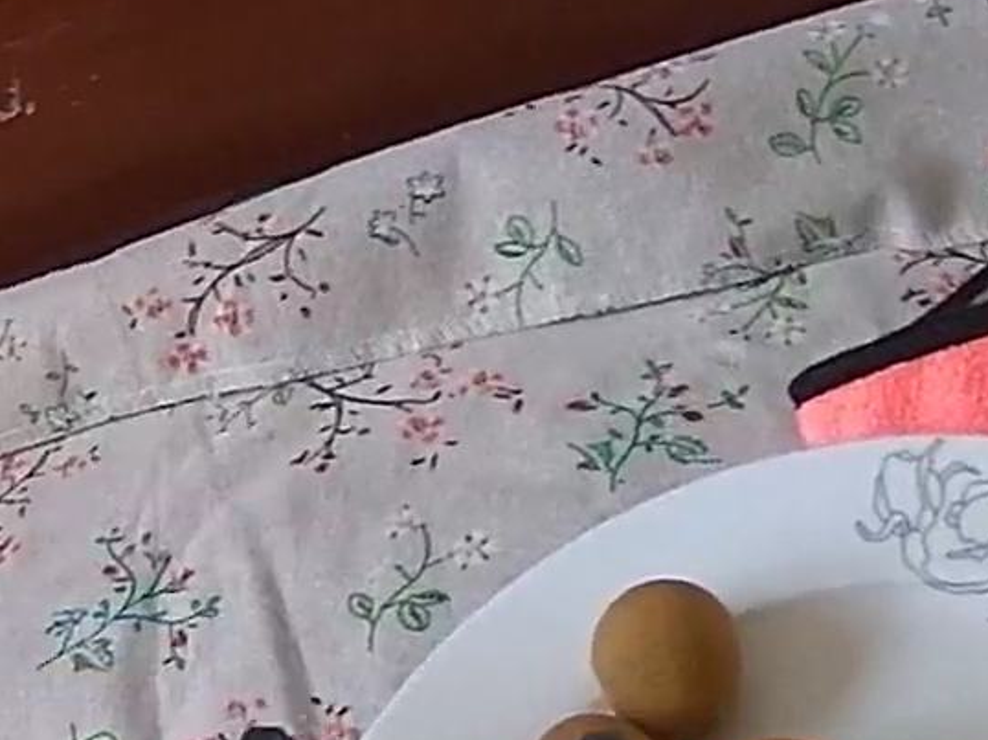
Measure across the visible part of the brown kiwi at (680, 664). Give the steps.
Actual size ≈ 2.8 cm
Edge pixels: (604, 610), (732, 701)
Apparent size = √((732 − 604)² + (701 − 610)²) = 157 px
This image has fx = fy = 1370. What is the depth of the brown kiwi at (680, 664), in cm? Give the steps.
Depth = focal length × actual size / apparent size = 1370 × 2.8 / 157 = 24.4 cm
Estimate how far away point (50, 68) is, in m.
0.38
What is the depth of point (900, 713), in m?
0.23
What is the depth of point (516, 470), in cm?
32.2
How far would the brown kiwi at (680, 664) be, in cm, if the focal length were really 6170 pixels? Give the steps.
Depth = focal length × actual size / apparent size = 6170 × 2.8 / 157 = 110.0 cm
